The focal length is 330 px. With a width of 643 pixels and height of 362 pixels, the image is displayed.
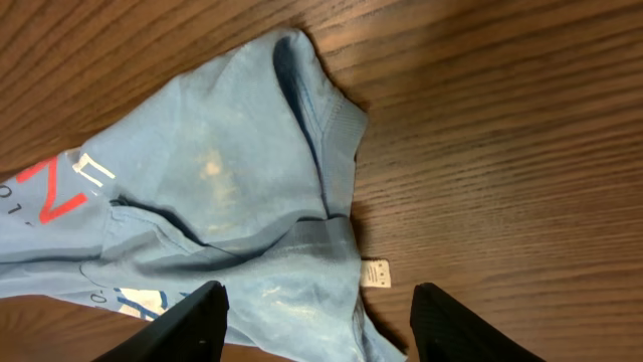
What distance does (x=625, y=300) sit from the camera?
7.21 inches

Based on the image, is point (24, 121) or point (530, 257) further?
point (24, 121)

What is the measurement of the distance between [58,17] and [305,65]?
5.60 inches

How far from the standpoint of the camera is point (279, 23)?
0.150 m

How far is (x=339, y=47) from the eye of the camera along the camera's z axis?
0.150 meters

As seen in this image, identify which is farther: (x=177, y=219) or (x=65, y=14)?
(x=177, y=219)

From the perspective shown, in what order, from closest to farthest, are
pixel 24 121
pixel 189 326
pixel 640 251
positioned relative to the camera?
pixel 189 326 < pixel 640 251 < pixel 24 121

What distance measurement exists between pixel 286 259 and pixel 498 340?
15.5 cm

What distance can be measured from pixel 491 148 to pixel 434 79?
44 mm

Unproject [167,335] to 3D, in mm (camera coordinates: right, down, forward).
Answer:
(-29, 30, 62)

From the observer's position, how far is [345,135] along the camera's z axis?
171 millimetres

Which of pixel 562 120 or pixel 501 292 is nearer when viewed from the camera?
pixel 562 120

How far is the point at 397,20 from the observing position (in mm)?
138

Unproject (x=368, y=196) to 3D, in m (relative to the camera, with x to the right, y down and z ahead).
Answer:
(0.029, 0.010, 0.189)

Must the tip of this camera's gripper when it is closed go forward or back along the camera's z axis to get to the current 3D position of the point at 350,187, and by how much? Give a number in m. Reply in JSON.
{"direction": "forward", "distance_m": 0.093}

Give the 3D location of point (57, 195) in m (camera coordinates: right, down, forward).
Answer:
(-0.202, 0.012, 0.250)

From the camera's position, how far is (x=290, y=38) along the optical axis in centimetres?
14.9

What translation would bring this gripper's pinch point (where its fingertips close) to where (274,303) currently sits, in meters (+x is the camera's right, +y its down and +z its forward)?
(-0.031, 0.053, 0.137)

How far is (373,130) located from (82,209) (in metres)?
0.234

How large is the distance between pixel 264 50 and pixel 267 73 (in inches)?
0.42

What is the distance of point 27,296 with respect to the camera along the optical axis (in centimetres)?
37.7

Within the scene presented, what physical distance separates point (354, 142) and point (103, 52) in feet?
0.488

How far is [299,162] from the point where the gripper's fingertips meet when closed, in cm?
10.0

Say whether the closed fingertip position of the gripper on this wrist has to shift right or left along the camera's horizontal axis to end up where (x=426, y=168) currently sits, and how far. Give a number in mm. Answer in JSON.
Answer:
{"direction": "right", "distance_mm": 57}

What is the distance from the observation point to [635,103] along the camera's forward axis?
0.133 m

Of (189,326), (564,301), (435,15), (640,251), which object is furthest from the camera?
(564,301)

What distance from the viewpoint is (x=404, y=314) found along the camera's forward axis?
9.21 inches
